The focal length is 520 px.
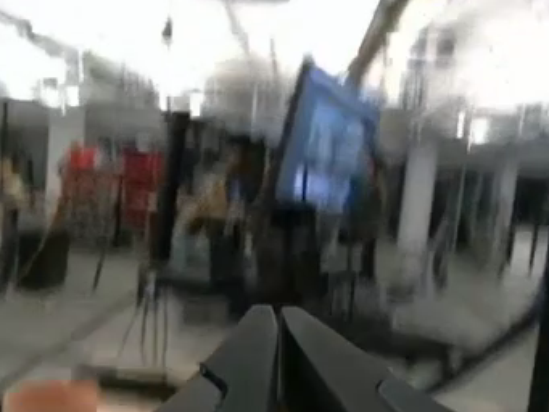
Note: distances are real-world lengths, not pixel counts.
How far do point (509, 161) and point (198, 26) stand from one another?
277.6 centimetres

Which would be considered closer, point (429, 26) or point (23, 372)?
point (23, 372)

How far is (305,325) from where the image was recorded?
93 millimetres

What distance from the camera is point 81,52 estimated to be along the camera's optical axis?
4.535m

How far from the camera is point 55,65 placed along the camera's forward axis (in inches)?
179.24

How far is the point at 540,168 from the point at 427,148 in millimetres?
900

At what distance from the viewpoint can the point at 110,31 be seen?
449.6 centimetres

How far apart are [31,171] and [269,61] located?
2.354 meters

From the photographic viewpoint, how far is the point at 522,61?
4.250 m

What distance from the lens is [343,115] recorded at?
142.2 centimetres

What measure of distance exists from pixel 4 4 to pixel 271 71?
2274 mm

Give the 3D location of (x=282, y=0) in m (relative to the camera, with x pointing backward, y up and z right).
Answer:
(-4.382, 1.675, 0.054)

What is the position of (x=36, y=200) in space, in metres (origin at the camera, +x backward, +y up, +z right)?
(-4.679, 0.054, -2.216)

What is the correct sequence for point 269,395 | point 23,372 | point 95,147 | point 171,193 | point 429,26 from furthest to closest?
point 95,147 → point 429,26 → point 23,372 → point 171,193 → point 269,395

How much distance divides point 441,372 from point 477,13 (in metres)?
3.970

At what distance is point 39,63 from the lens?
178.49 inches

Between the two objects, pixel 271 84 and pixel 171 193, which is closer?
pixel 171 193

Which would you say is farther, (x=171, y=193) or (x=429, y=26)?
(x=429, y=26)

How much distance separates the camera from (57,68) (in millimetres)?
4560

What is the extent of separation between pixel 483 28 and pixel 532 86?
59.3 cm

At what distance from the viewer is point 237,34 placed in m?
4.490

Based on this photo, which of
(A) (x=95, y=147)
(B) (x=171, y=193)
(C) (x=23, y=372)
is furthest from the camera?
(A) (x=95, y=147)

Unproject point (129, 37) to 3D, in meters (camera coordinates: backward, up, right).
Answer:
(-4.510, 1.456, -1.263)
